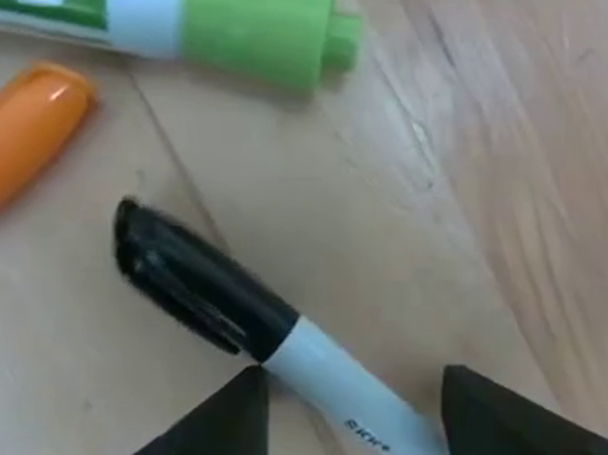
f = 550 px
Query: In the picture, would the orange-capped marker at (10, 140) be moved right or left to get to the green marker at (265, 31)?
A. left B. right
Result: B.
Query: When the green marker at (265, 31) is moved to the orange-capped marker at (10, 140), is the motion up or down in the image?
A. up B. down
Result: B.
